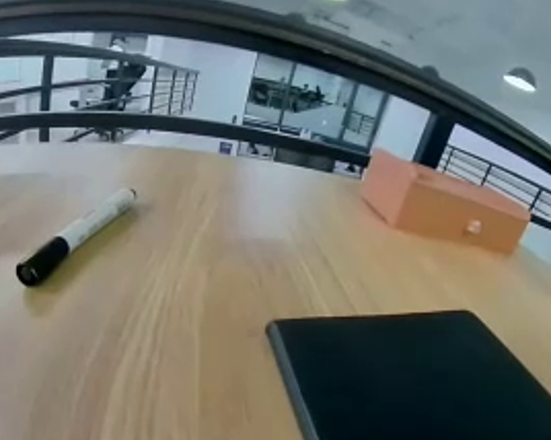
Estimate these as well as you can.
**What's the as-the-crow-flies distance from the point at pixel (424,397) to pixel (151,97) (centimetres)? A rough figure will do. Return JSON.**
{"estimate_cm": 470}

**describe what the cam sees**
A wood-grain tabletop with a marker, a flat black rectangular object and an orange-pink box on it, with dark railings and an office-like interior behind.

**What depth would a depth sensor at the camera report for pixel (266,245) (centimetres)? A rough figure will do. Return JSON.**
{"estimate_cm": 28}

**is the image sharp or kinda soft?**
It's a bit soft and low-res, especially in the background.

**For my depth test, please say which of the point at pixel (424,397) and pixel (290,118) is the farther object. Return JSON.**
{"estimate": "pixel (290,118)"}

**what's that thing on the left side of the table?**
It's a marker pen with a white barrel and a black cap.

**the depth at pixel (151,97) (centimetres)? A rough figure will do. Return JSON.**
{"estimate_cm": 419}

